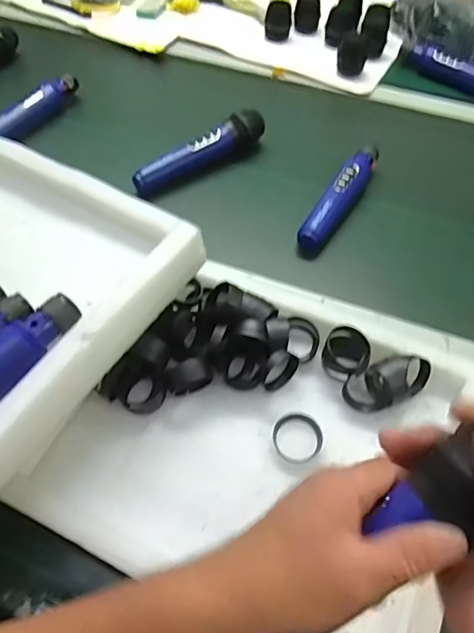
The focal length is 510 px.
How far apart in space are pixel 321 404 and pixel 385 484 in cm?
19.4

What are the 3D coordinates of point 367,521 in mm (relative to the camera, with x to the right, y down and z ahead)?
(70, 109, 270)

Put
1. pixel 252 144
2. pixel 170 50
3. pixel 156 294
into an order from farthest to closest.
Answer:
pixel 170 50 → pixel 252 144 → pixel 156 294

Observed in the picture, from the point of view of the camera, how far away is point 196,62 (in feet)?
2.72

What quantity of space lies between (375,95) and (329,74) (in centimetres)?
8.3

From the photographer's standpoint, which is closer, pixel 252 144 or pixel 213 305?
pixel 213 305

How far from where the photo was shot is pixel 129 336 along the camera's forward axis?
41.3cm

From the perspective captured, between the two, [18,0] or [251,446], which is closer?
[251,446]

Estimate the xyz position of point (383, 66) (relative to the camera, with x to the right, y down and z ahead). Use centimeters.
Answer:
(23.3, -39.8, 80.7)

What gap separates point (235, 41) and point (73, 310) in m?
0.65

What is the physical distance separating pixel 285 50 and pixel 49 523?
0.77 metres

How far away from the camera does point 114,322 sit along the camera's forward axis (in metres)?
0.39

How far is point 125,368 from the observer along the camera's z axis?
18.82 inches

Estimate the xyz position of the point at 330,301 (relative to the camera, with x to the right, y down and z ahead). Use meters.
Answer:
(0.105, -0.017, 0.567)

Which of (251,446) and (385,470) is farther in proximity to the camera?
(251,446)

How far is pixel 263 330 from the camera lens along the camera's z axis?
18.82 inches

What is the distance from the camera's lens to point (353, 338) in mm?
488

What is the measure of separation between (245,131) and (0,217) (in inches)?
13.13

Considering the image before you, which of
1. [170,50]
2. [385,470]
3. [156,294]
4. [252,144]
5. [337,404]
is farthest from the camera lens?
[170,50]

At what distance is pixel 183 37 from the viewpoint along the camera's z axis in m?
0.85

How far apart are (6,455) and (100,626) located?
148mm

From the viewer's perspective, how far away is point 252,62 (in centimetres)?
82.5

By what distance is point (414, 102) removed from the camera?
0.76m
